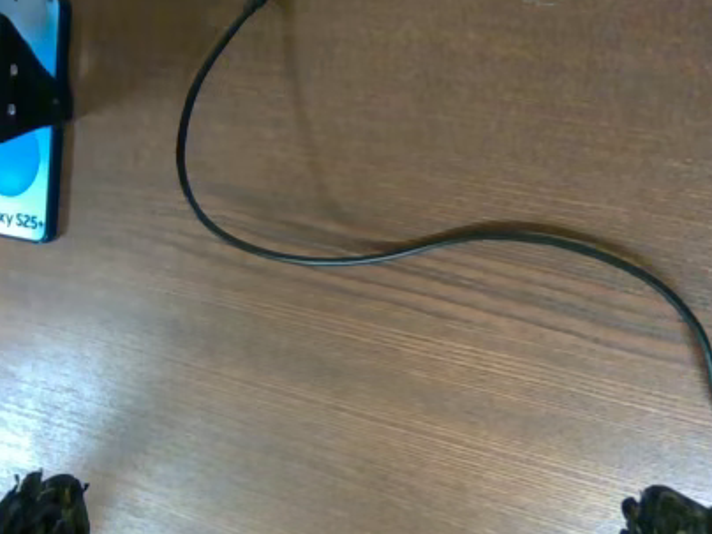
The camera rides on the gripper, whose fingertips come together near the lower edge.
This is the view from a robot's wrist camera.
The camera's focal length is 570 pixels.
Question: If we only count the gripper's forward direction, how far is the phone at pixel (14,166) from the fingertips (millimetres)?
Answer: around 306mm

Question: quick check: the phone at pixel (14,166) left or right of the tool tip
Answer: left

